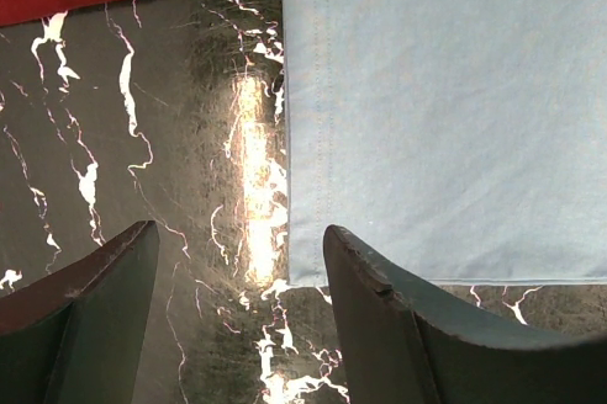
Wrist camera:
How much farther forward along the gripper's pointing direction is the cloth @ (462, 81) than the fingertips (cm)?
11.8
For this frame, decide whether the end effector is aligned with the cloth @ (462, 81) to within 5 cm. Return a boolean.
False
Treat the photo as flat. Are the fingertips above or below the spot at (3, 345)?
Above
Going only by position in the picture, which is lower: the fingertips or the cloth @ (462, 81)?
The fingertips
